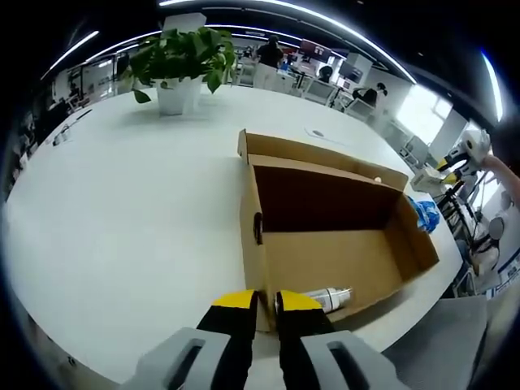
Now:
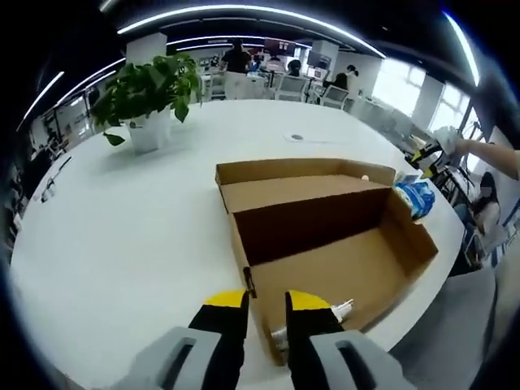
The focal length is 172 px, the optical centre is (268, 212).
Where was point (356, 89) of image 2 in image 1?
[381, 108]
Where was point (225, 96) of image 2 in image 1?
[253, 86]
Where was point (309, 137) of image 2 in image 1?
[330, 137]
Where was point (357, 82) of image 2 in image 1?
[384, 101]
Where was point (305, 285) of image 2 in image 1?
[308, 263]
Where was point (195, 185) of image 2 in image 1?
[213, 150]
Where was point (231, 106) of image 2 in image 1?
[259, 93]
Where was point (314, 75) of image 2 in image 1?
[342, 85]
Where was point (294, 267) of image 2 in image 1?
[298, 243]
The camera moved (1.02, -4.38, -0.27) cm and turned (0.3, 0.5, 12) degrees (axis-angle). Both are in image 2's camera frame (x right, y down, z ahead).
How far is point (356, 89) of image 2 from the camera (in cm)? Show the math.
Match in image 1: (381, 108)
Lens distortion: too large to triangulate
Depth ≈ 238.8 cm
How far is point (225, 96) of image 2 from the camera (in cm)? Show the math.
Match in image 1: (253, 86)
Lens distortion: too large to triangulate
Depth ≈ 232.2 cm
